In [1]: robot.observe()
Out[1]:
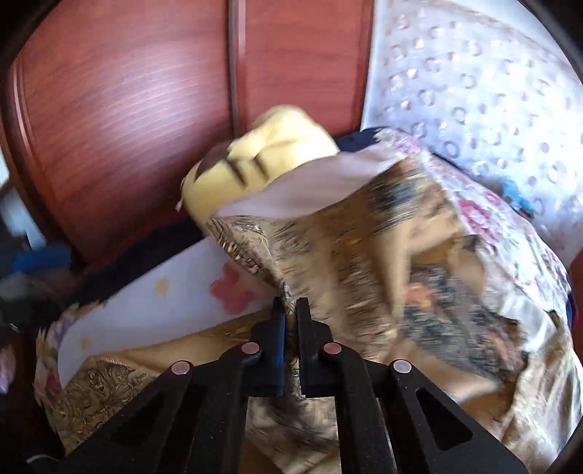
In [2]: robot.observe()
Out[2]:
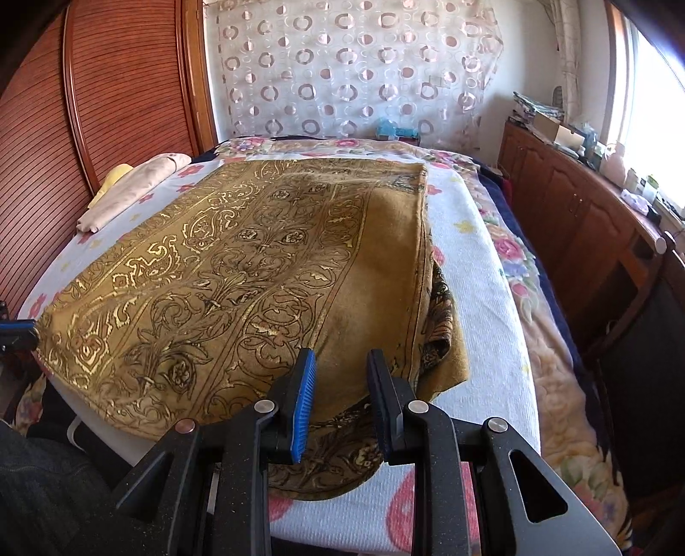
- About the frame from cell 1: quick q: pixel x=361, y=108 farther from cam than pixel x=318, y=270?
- yes
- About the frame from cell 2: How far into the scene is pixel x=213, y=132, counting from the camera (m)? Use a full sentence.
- The distance between the lens and pixel x=213, y=132 is 1.788 m.
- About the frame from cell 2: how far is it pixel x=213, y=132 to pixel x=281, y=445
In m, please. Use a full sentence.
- The actual distance between pixel x=213, y=132 and pixel x=281, y=445 is close to 2.477 m.
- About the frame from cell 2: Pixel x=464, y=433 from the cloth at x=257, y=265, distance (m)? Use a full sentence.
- The Euclidean distance from pixel x=464, y=433 to the cloth at x=257, y=265 measures 0.168 m.
